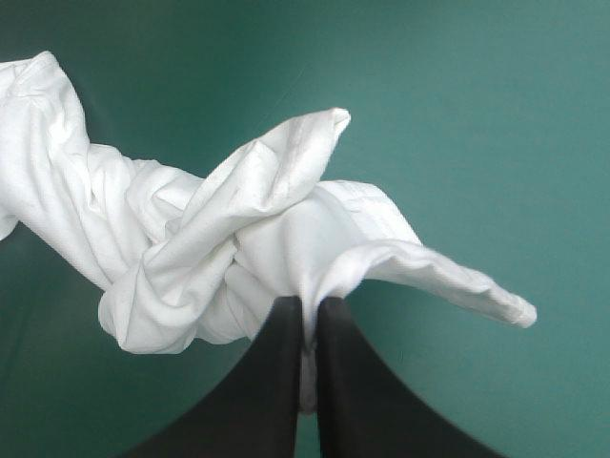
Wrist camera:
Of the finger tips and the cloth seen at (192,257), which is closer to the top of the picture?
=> The cloth seen at (192,257).
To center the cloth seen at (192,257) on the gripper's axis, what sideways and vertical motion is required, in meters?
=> Left 0.051 m / down 0.021 m.
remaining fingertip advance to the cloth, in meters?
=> Roughly 0.083 m.
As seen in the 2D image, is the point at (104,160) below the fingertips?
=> No.
